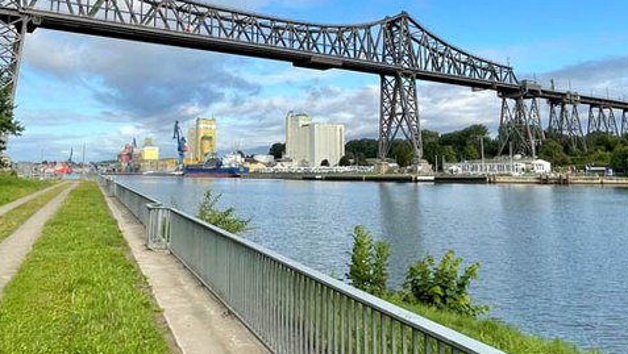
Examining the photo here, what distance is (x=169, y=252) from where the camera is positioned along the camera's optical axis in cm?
1180

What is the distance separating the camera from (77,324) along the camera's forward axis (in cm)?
604

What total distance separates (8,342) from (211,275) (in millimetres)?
3041

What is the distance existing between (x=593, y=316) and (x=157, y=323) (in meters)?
8.66

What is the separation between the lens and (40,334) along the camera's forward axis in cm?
562

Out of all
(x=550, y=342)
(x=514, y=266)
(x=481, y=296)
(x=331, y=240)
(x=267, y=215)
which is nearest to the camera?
(x=550, y=342)

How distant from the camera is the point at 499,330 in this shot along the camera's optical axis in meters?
8.12

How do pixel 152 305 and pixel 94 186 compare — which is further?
pixel 94 186

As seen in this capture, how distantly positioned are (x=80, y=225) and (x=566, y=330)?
12.2 m

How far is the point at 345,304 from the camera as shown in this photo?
409 cm

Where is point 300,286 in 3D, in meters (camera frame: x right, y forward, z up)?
(-0.12, 4.74, -0.87)

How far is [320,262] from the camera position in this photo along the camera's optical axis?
16.3 metres

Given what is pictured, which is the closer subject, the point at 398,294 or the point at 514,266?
the point at 398,294

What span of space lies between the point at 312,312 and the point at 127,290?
4.03m

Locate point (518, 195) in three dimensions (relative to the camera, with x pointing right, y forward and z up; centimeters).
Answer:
(2020, 5988, -175)

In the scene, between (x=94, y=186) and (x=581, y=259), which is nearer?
(x=581, y=259)

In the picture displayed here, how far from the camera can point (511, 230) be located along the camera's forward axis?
2594 centimetres

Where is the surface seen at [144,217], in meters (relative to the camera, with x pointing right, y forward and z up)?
(-4.79, 16.19, -1.13)

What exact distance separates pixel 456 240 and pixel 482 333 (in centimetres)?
1498

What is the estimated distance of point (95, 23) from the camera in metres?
53.5

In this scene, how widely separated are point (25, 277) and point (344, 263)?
362 inches

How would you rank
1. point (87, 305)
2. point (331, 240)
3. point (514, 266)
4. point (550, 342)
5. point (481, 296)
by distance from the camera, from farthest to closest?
point (331, 240) > point (514, 266) > point (481, 296) > point (550, 342) > point (87, 305)

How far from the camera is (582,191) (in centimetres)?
7223
